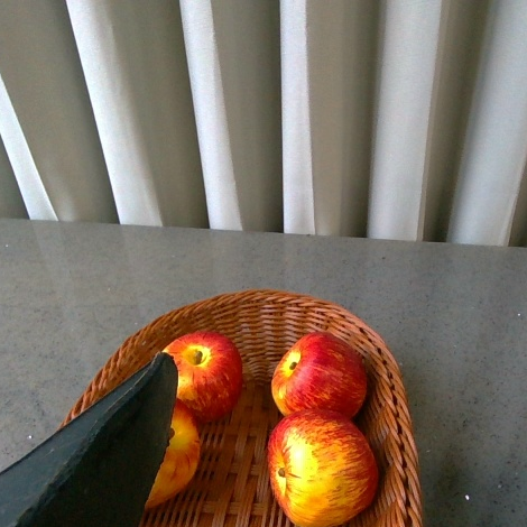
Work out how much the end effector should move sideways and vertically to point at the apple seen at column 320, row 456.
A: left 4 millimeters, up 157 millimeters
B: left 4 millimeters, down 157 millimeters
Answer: B: left 4 millimeters, down 157 millimeters
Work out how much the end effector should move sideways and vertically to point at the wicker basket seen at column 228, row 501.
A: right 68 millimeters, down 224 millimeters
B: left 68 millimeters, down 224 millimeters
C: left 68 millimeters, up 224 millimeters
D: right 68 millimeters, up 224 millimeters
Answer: B: left 68 millimeters, down 224 millimeters
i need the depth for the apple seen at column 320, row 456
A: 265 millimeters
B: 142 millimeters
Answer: A: 265 millimeters
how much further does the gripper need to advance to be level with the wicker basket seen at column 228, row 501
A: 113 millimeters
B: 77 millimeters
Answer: A: 113 millimeters
